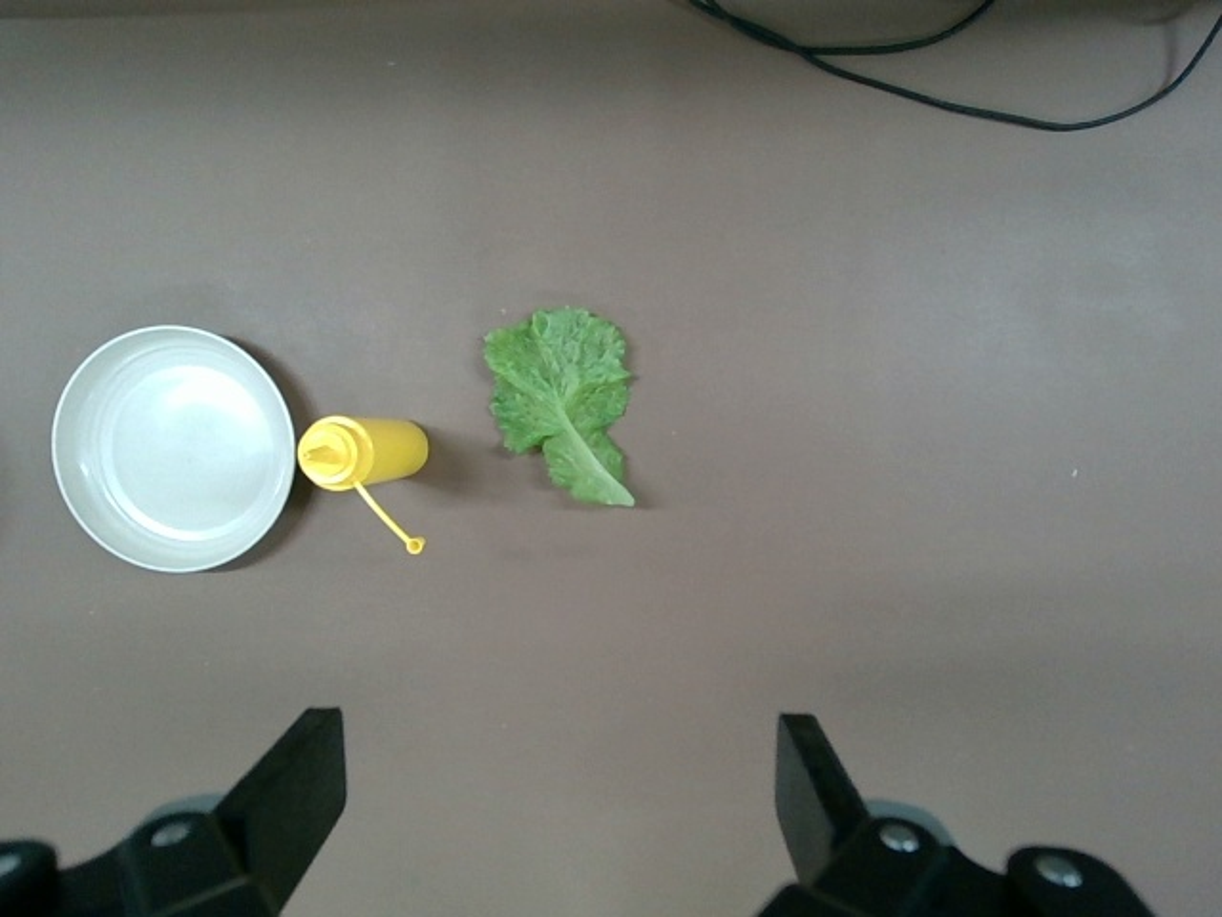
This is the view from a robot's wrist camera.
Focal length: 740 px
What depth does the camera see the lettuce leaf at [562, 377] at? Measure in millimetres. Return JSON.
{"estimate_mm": 581}

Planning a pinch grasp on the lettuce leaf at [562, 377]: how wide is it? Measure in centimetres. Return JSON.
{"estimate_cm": 10.7}

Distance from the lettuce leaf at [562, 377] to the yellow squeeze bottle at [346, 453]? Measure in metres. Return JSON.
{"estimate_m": 0.208}

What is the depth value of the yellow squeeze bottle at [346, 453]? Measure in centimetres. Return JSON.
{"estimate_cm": 41.5}

